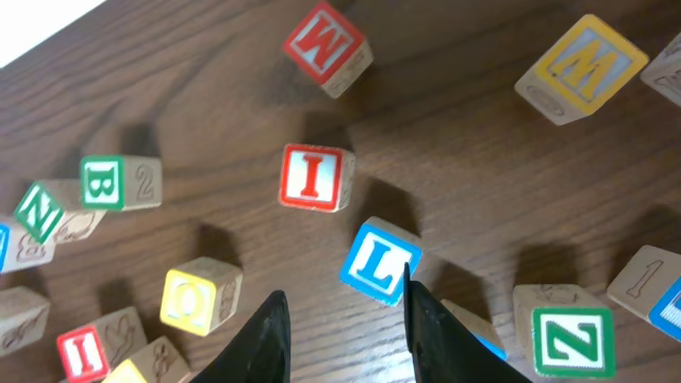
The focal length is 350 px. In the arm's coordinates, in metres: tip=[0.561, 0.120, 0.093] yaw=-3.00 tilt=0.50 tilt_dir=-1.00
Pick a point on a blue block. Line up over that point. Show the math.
Blue block: pixel (381, 251)
Spot straight below the gripper: (369, 269)
Gap right in the image ≈ 0.005 m
Gap up in the image ≈ 0.008 m
Image right, in the arm's axes = (cos(yaw), sin(yaw)) = (cos(-3.00), sin(-3.00)) = (-0.990, -0.141)
Image up, in the arm's axes = (-sin(yaw), cos(yaw)) = (0.141, -0.990)
Move = gap right × image right + gap up × image up = 0.005 × (-0.990, -0.141) + 0.008 × (0.141, -0.990) = (-0.004, -0.009) m
New position = tip + move = (0.561, 0.120) + (-0.004, -0.009) = (0.557, 0.111) m
Distance to move = √((-0.004)² + (-0.009)²) = 0.010 m
Lined up before moving (within 0.02 m)? 0.010 < 0.02, so yes
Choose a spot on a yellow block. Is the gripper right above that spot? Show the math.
Yellow block: pixel (187, 303)
Spot straight below the gripper: (369, 269)
Gap right in the image ≈ -0.097 m
Gap up in the image ≈ -0.024 m
Image right, in the arm's axes = (cos(yaw), sin(yaw)) = (cos(-3.00), sin(-3.00)) = (-0.990, -0.141)
Image up, in the arm's axes = (-sin(yaw), cos(yaw)) = (0.141, -0.990)
Move = gap right × image right + gap up × image up = -0.097 × (-0.990, -0.141) + (-0.024) × (0.141, -0.990) = (0.093, 0.037) m
New position = tip + move = (0.561, 0.120) + (0.093, 0.037) = (0.654, 0.157) m
Distance to move = √(0.093² + 0.037²) = 0.100 m
Lined up (within 0.02 m)? 0.100 ≥ 0.02, so no
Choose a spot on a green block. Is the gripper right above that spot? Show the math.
Green block: pixel (572, 331)
Spot straight below the gripper: (369, 269)
Gap right in the image ≈ 0.084 m
Gap up in the image ≈ -0.022 m
Image right, in the arm's axes = (cos(yaw), sin(yaw)) = (cos(-3.00), sin(-3.00)) = (-0.990, -0.141)
Image up, in the arm's axes = (-sin(yaw), cos(yaw)) = (0.141, -0.990)
Move = gap right × image right + gap up × image up = 0.084 × (-0.990, -0.141) + (-0.022) × (0.141, -0.990) = (-0.086, 0.010) m
New position = tip + move = (0.561, 0.120) + (-0.086, 0.010) = (0.475, 0.130) m
Distance to move = √((-0.086)² + 0.010²) = 0.087 m
Lined up (within 0.02 m)? 0.087 ≥ 0.02, so no
